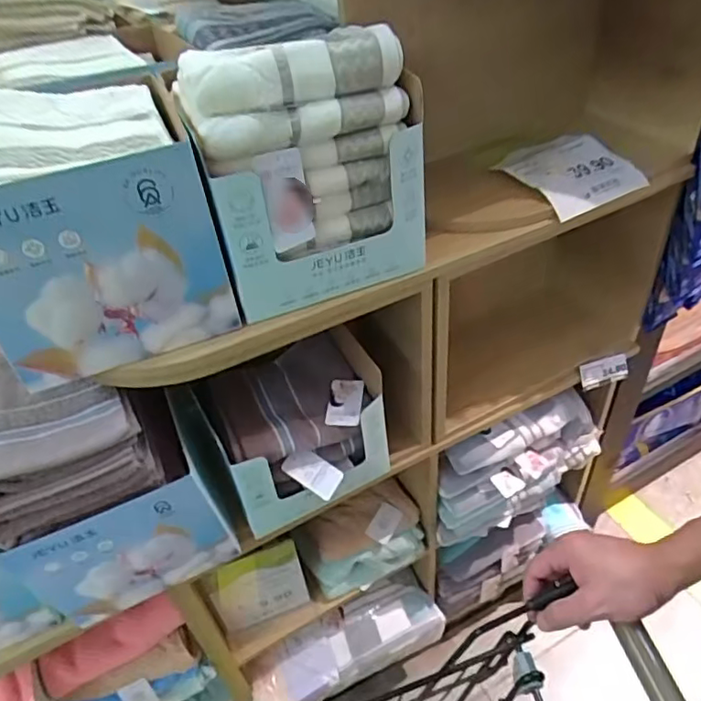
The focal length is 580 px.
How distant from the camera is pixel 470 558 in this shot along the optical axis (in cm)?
119.4

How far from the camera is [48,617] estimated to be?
2.238ft

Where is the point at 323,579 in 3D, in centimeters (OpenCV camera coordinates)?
(-4.6, 39.0, 98.8)

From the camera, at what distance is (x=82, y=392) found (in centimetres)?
58.4

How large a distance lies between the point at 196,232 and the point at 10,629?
0.522 metres

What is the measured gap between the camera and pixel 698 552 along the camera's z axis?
0.469m

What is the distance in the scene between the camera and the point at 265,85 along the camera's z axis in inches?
18.47

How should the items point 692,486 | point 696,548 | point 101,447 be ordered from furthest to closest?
point 692,486
point 101,447
point 696,548

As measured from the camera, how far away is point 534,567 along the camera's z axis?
560 mm

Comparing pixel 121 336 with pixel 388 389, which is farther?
pixel 388 389

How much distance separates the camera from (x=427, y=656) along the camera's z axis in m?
1.335

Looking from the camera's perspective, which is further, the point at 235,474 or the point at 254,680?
the point at 254,680

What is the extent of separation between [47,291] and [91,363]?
84mm

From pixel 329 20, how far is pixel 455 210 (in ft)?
0.936

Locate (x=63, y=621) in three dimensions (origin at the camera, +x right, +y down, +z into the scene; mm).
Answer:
(-337, 319, 682)

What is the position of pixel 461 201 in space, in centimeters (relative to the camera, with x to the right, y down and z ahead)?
(13.3, -17.7, 69.3)

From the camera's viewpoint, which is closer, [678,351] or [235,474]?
[235,474]

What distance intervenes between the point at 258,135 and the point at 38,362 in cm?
27.6

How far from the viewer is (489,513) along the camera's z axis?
1022 mm

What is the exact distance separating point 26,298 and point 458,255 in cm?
42.4

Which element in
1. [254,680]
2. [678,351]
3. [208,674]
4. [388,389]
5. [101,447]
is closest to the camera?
[101,447]

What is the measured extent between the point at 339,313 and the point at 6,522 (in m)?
0.368

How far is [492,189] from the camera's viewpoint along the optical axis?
2.331 ft
